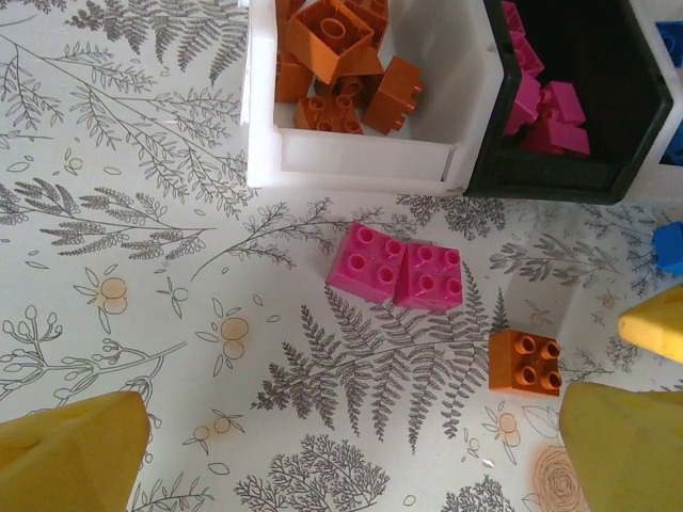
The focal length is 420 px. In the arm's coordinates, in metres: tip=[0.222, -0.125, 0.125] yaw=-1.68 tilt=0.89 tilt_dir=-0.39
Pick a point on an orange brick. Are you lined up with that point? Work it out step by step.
Orange brick: pixel (523, 357)
Going straight down, the gripper lands at: (273, 419)
Offset right in the picture ≈ 0.129 m
Offset up in the picture ≈ 0.029 m
Picture right, in the arm's axes = (cos(yaw), sin(yaw)) = (cos(-1.68), sin(-1.68)) = (-0.109, -0.994)
Picture up, in the arm's axes = (-sin(yaw), cos(yaw)) = (0.994, -0.109)
Move = offset right × picture right + offset up × picture up = 0.129 × (-0.109, -0.994) + 0.029 × (0.994, -0.109) = (0.015, -0.131) m
Goal = tip + move = (0.222, -0.125) + (0.015, -0.131) = (0.237, -0.256) m
Distance to move = √(0.015² + (-0.131)²) = 0.132 m
Lined up (within 0.02 m)? 0.132 ≥ 0.02, so no
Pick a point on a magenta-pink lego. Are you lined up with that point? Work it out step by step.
Magenta-pink lego: pixel (525, 109)
Going straight down, the gripper lands at: (273, 419)
Offset right in the picture ≈ 0.146 m
Offset up in the picture ≈ 0.184 m
Picture right, in the arm's axes = (cos(yaw), sin(yaw)) = (cos(-1.68), sin(-1.68)) = (-0.109, -0.994)
Picture up, in the arm's axes = (-sin(yaw), cos(yaw)) = (0.994, -0.109)
Move = offset right × picture right + offset up × picture up = 0.146 × (-0.109, -0.994) + 0.184 × (0.994, -0.109) = (0.167, -0.165) m
Goal = tip + move = (0.222, -0.125) + (0.167, -0.165) = (0.389, -0.290) m
Distance to move = √(0.167² + (-0.165)²) = 0.235 m
Lined up (within 0.02 m)? 0.235 ≥ 0.02, so no
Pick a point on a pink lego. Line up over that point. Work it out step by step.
Pink lego: pixel (366, 266)
Going straight down, the gripper lands at: (273, 419)
Offset right in the picture ≈ 0.039 m
Offset up in the picture ≈ 0.072 m
Picture right, in the arm's axes = (cos(yaw), sin(yaw)) = (cos(-1.68), sin(-1.68)) = (-0.109, -0.994)
Picture up, in the arm's axes = (-sin(yaw), cos(yaw)) = (0.994, -0.109)
Move = offset right × picture right + offset up × picture up = 0.039 × (-0.109, -0.994) + 0.072 × (0.994, -0.109) = (0.067, -0.047) m
Goal = tip + move = (0.222, -0.125) + (0.067, -0.047) = (0.289, -0.172) m
Distance to move = √(0.067² + (-0.047)²) = 0.082 m
Already lined up (within 0.02 m)? 0.082 ≥ 0.02, so no
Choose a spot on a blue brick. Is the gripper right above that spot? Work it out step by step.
Blue brick: pixel (667, 240)
Going straight down, the gripper lands at: (273, 419)
Offset right in the picture ≈ 0.276 m
Offset up in the picture ≈ 0.119 m
Picture right, in the arm's axes = (cos(yaw), sin(yaw)) = (cos(-1.68), sin(-1.68)) = (-0.109, -0.994)
Picture up, in the arm's axes = (-sin(yaw), cos(yaw)) = (0.994, -0.109)
Move = offset right × picture right + offset up × picture up = 0.276 × (-0.109, -0.994) + 0.119 × (0.994, -0.109) = (0.088, -0.287) m
Goal = tip + move = (0.222, -0.125) + (0.088, -0.287) = (0.310, -0.412) m
Distance to move = √(0.088² + (-0.287)²) = 0.300 m
Lined up (within 0.02 m)? 0.300 ≥ 0.02, so no
